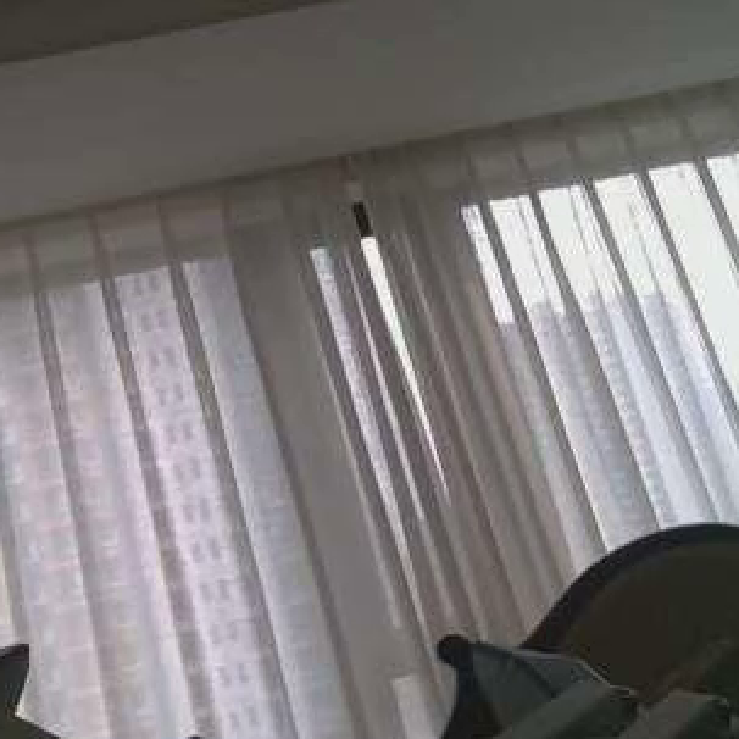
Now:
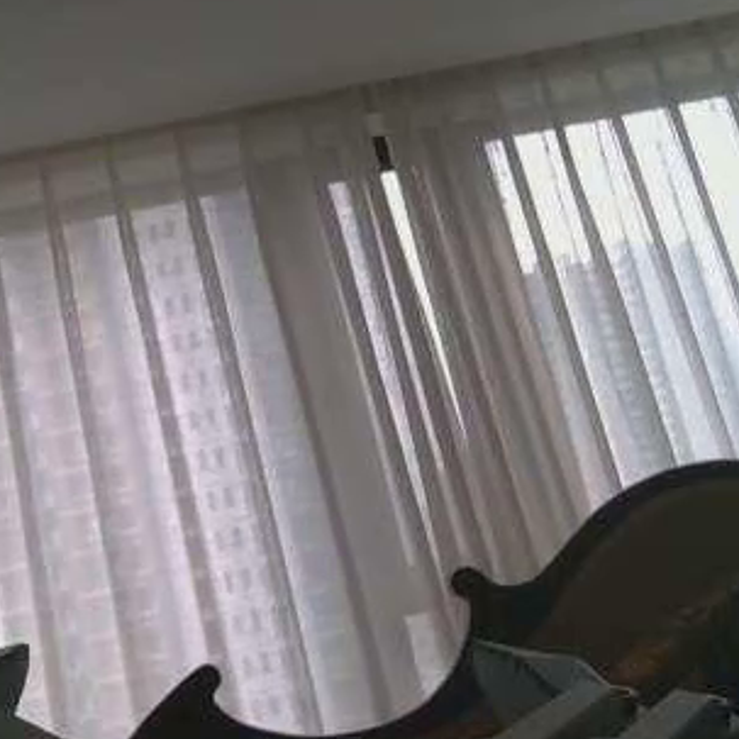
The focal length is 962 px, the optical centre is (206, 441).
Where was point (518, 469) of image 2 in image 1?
[502, 530]
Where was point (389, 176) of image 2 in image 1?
[368, 242]
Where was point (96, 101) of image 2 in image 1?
[80, 172]
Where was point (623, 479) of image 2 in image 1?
[606, 541]
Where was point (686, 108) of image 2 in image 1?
[655, 174]
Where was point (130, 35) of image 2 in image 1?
[113, 110]
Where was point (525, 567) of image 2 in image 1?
[512, 632]
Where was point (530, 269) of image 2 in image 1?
[509, 330]
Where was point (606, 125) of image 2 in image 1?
[578, 190]
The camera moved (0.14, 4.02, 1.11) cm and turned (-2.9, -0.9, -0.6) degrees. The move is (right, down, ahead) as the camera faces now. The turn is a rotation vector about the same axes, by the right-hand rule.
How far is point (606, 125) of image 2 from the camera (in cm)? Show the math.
Same point in image 1: (578, 190)
Lens distortion: small
Corrected for the turn = (578, 190) rotated by (2.9, 0.9, 0.6) degrees = (604, 140)
Disparity in y = 140 - 125 = 15 px
Pixels from centre = 140 - 441 = -301 px
Depth = (focal length · move down - pixels from centre · move ahead) / disparity = (962 · 4.02 - (-301) · 1.11) / 15 = (3867.24 - (-334.11)) / 15 = 4201.35 / 15 = 280.1 cm
